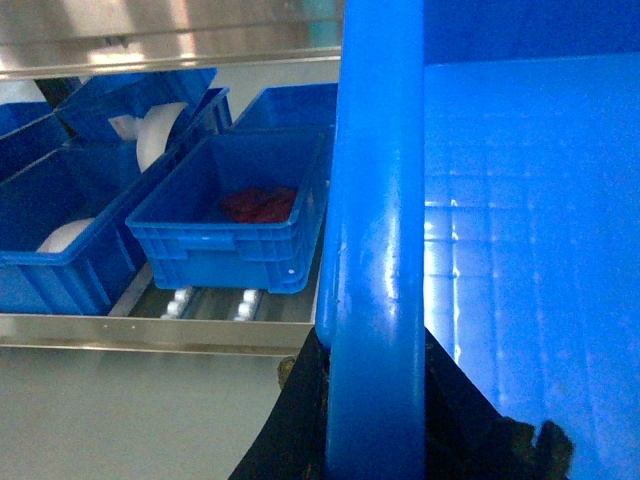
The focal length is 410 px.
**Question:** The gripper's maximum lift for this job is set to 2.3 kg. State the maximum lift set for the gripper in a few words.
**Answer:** 2.3 kg

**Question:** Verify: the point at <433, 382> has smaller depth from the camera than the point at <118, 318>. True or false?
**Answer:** True

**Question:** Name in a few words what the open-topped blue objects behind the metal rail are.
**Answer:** Plastic storage bins

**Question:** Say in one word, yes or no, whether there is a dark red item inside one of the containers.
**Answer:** Yes

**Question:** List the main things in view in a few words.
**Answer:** Blue bins, metal shelf rails, white rounded items, dark red item, black gripper parts

